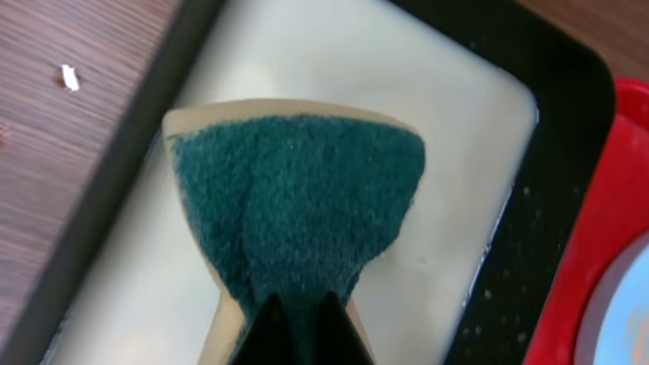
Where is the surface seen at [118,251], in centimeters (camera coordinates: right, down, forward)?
(-8.7, 2.9, 16.9)

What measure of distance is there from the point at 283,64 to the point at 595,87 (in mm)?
144

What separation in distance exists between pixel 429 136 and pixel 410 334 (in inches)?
3.85

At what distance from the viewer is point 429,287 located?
207 millimetres

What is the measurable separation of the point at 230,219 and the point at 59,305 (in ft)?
0.408

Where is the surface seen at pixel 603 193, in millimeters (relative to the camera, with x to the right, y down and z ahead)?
(157, 6, 237)

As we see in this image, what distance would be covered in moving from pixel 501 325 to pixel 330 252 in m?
0.136

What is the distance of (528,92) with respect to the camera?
22.0 cm

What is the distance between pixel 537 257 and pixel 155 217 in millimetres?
171

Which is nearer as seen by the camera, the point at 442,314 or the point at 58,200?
the point at 58,200

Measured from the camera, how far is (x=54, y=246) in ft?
0.541

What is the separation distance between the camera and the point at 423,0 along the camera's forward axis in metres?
0.192

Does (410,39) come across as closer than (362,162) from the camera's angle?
No

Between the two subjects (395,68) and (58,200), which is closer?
(58,200)

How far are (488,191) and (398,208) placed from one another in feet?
0.449

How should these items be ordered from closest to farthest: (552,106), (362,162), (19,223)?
(362,162)
(19,223)
(552,106)

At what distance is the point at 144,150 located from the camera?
0.555ft

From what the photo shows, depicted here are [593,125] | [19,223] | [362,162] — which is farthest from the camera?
[593,125]

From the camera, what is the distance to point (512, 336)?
0.183 metres

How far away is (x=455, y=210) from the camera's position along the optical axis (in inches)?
8.27

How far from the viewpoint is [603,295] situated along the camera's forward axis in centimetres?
23.2

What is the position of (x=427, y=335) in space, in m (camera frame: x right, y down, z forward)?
(0.050, 0.075, 0.206)

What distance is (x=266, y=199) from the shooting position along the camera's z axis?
0.087 m
